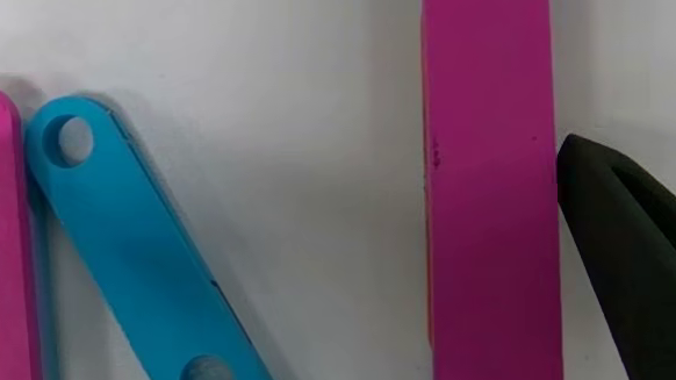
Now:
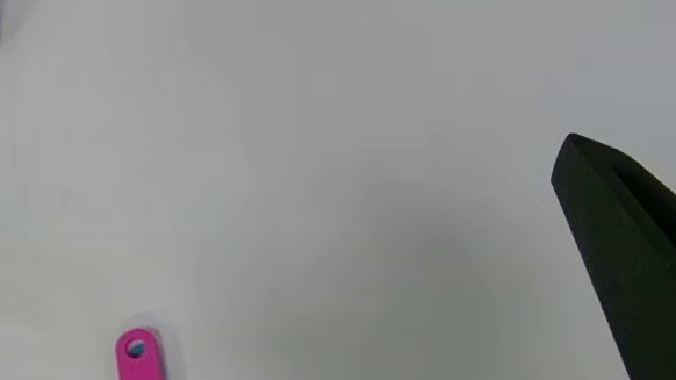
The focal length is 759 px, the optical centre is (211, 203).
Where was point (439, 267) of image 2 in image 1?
out of view
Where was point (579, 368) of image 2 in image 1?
out of view
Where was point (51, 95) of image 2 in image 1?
out of view
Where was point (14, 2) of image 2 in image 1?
out of view
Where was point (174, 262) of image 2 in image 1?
out of view
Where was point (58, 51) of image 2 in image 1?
out of view
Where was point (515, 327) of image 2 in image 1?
out of view
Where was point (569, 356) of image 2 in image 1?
out of view
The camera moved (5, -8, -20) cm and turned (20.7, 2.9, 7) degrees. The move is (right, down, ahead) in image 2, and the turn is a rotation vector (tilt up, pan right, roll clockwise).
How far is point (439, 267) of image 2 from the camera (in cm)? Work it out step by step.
In image 1: out of view, so can't triangulate
Depth ≈ 34.9 cm
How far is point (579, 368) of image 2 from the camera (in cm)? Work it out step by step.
In image 1: out of view, so can't triangulate
Depth ≈ 32.1 cm
